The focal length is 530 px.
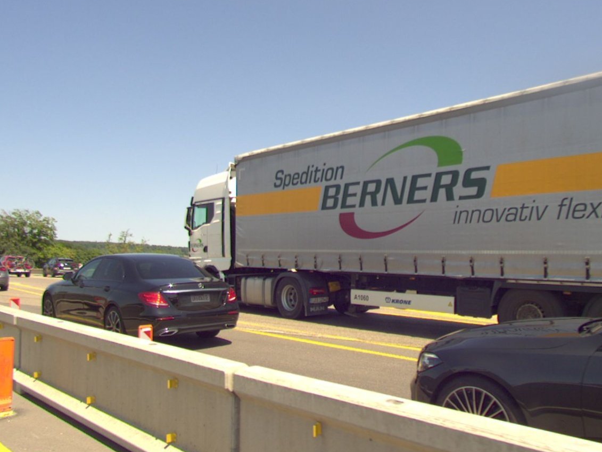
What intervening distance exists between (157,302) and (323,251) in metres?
4.60

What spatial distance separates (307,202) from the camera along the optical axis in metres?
11.8

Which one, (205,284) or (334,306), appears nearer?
(205,284)

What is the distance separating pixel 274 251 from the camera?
498 inches

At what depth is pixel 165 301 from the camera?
25.3ft

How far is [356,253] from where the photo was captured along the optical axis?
35.0ft

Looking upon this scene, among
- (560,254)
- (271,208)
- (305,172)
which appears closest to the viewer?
(560,254)

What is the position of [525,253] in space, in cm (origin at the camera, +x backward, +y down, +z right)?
(-804, 42, 346)

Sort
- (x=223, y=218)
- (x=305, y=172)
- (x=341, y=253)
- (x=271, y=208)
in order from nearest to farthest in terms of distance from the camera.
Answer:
1. (x=341, y=253)
2. (x=305, y=172)
3. (x=271, y=208)
4. (x=223, y=218)

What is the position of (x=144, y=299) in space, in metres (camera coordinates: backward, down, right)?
(-7.62, 1.02, -2.21)

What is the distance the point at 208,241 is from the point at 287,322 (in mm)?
4128

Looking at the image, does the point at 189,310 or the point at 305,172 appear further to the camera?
the point at 305,172

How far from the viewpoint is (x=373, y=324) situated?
11767 mm

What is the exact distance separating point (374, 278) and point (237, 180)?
5.37 meters

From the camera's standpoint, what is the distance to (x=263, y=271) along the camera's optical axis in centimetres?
1509

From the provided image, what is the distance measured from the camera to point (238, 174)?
1436 cm

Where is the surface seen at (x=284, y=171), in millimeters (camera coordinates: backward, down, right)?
(-12467, -1223, -374)

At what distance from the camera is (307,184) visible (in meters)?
11.8

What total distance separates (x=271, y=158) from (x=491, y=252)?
6.13m

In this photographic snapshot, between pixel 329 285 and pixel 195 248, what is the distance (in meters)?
5.65

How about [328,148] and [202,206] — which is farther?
[202,206]

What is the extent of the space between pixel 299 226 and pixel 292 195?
2.56 feet

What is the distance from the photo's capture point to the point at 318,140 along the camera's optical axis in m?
11.7
